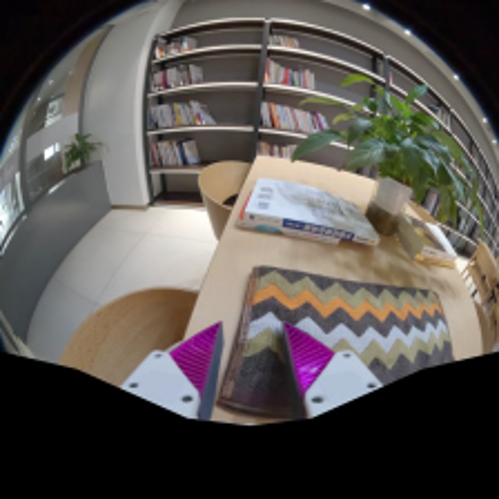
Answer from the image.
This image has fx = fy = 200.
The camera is 0.196 m above the table.
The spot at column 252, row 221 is 0.019 m above the table.
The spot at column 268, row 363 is 0.015 m above the table.
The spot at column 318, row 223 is 0.034 m above the table.
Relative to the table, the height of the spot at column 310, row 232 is 0.015 m.
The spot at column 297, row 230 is 0.015 m above the table.
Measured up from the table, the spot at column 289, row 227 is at 0.019 m.
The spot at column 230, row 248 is 0.000 m above the table.
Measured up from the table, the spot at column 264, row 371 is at 0.015 m.
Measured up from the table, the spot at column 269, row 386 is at 0.015 m.
